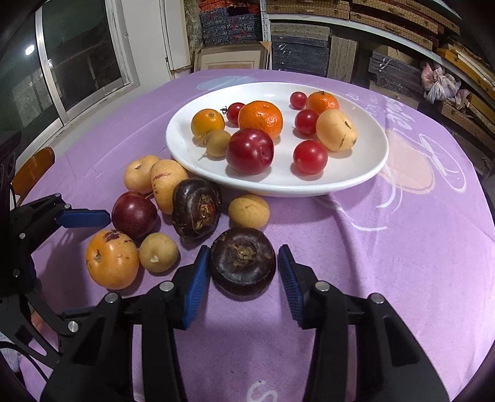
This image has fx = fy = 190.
Q: Am I right that the dark brown round fruit at pixel (243,261) is wider than 7 centimetres? Return a boolean.
A: False
Q: Which is nearer to the camera, would you say: the dark brown round fruit at pixel (243,261) or the purple cloth? Reply in plain English.
A: Looking at the dark brown round fruit at pixel (243,261) and the purple cloth, what sits nearer the lens is the dark brown round fruit.
Q: How far from the camera would you say the yellow fruit at pixel (336,131) is? Reply in plain English.
A: The yellow fruit at pixel (336,131) is at a depth of 16.1 centimetres.
